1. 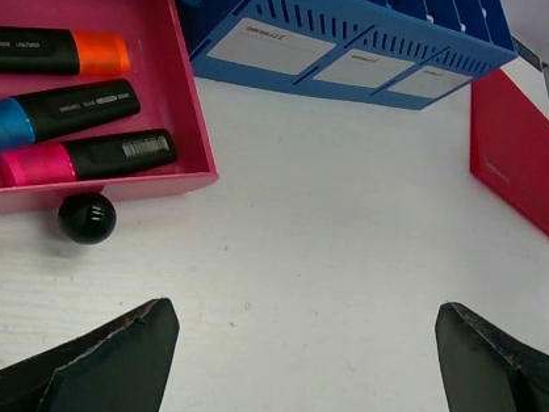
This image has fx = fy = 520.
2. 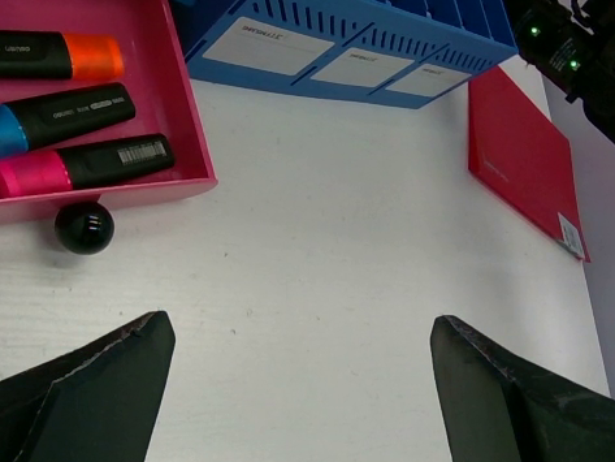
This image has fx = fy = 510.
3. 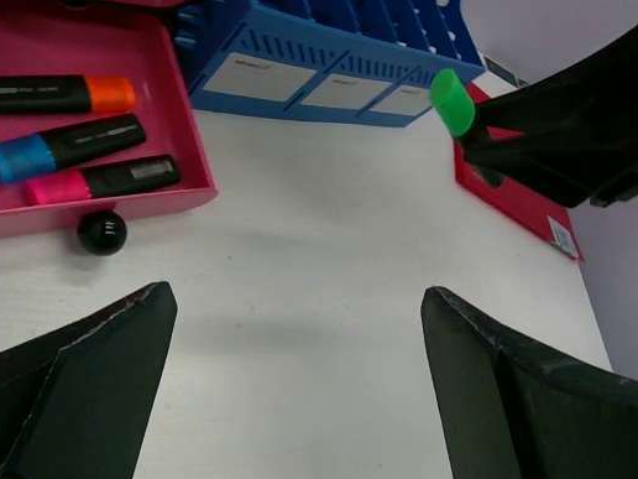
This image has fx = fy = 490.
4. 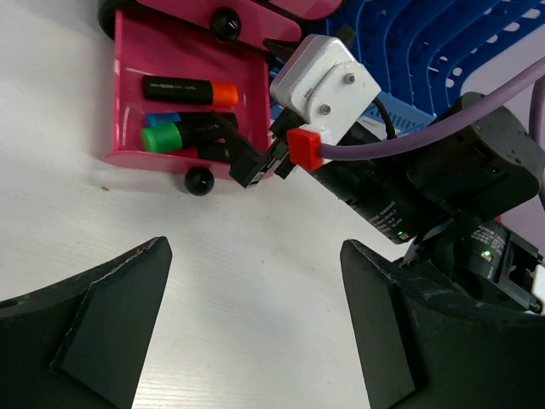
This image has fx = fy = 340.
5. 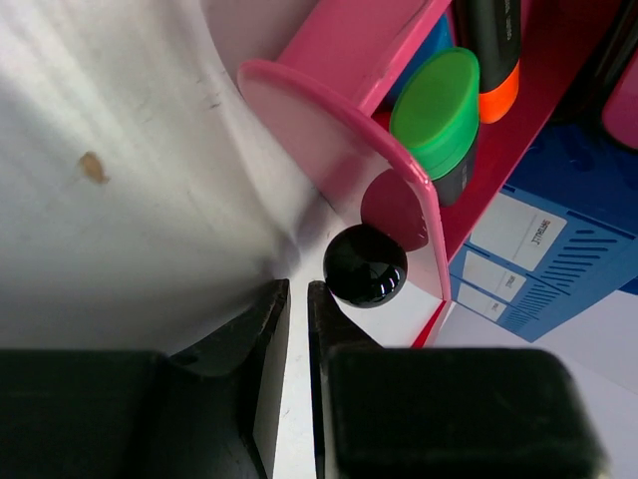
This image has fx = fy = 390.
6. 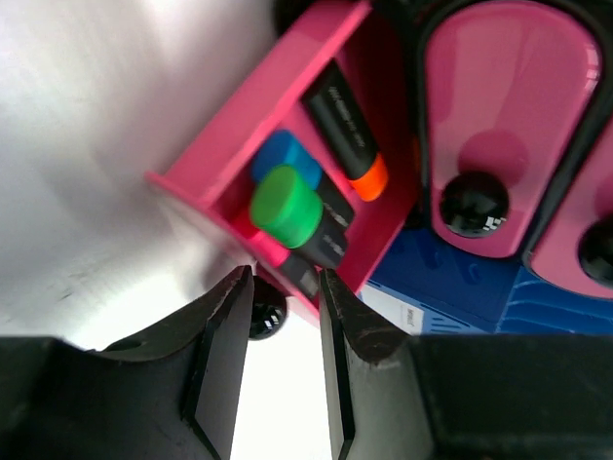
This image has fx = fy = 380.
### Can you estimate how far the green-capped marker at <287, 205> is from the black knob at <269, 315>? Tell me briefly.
Estimated: 6.2 centimeters.

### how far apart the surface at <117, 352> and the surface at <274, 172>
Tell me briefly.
About 9.7 centimeters apart.

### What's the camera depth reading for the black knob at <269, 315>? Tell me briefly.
18.0 centimeters, roughly.

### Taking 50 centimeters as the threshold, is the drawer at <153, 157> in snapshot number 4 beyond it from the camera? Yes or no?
no

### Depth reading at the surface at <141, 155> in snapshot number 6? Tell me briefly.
Roughly 13.1 centimeters from the viewpoint.

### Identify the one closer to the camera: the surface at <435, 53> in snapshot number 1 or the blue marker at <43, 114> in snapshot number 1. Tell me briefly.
It's the blue marker at <43, 114> in snapshot number 1.

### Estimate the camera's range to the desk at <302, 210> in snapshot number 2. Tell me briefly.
43.2 centimeters, roughly.

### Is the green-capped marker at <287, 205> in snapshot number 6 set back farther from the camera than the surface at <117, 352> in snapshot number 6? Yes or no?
yes

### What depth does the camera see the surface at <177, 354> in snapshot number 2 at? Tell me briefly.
About 32.4 centimeters from the camera.

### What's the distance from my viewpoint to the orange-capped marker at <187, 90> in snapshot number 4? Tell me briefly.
Depth: 35.1 centimeters.

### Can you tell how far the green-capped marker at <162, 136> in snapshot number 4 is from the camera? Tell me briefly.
About 30.8 centimeters.

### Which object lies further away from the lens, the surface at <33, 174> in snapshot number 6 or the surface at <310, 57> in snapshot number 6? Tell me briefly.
The surface at <310, 57> in snapshot number 6 is further.

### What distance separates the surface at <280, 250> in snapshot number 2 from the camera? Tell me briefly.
Somewhere near 40.4 centimeters.

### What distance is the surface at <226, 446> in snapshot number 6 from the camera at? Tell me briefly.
Around 9.7 centimeters.

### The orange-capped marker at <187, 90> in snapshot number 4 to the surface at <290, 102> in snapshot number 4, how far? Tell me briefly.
21.4 centimeters or so.

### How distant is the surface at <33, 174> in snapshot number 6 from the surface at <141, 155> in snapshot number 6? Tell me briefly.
About 3.5 centimeters, straight-line.

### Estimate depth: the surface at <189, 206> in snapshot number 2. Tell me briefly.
It's 36.2 centimeters away.

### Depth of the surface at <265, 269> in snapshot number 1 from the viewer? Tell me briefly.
Roughly 39.8 centimeters from the viewpoint.

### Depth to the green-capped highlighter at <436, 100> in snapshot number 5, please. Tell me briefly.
11.1 centimeters from the camera.

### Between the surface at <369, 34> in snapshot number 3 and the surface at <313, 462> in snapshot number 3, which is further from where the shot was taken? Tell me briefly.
The surface at <369, 34> in snapshot number 3 is more distant.

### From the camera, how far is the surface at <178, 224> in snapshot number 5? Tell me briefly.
9.6 centimeters from the camera.

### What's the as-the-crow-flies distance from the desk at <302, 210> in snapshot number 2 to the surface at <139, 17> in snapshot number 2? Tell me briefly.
About 18.3 centimeters, straight-line.

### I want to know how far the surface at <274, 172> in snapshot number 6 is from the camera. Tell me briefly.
Looks like 15.0 centimeters.

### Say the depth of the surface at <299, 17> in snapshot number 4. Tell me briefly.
The surface at <299, 17> in snapshot number 4 sits about 33.1 centimeters away.

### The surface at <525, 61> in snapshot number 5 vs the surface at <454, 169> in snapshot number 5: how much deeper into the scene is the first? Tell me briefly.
It's 8.5 centimeters deeper.

